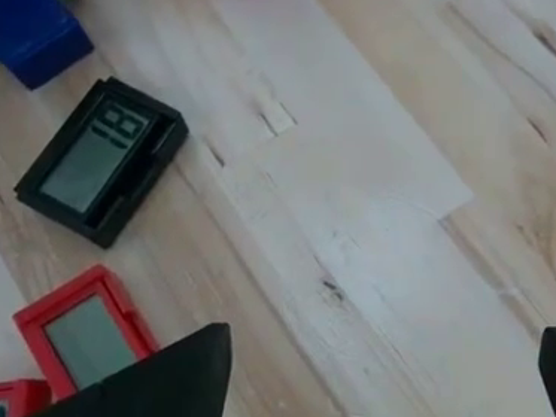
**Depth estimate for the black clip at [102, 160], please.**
approximately 19.1 cm

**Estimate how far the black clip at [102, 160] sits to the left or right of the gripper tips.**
left: 10.6 cm

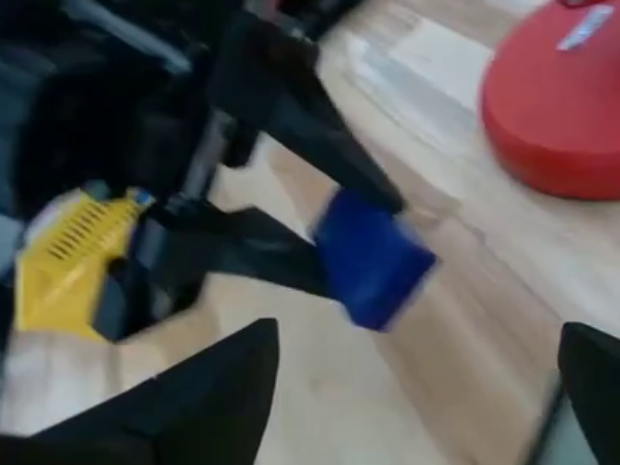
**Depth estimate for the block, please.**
approximately 16.2 cm

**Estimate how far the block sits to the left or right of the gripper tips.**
left: 1.2 cm

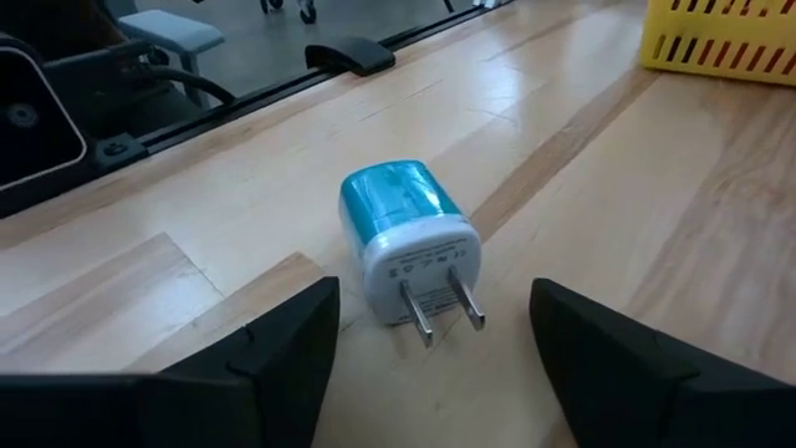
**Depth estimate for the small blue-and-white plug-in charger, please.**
approximately 9.0 cm

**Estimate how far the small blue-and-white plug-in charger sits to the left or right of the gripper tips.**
left: 0.9 cm

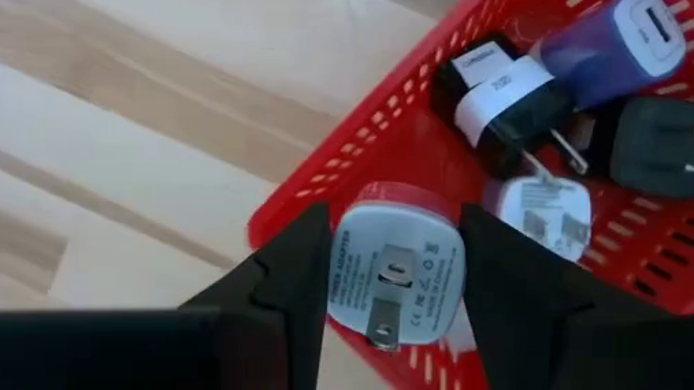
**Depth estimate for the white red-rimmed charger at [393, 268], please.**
approximately 9.2 cm

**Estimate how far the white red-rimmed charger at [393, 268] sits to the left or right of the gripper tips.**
left: 0.2 cm

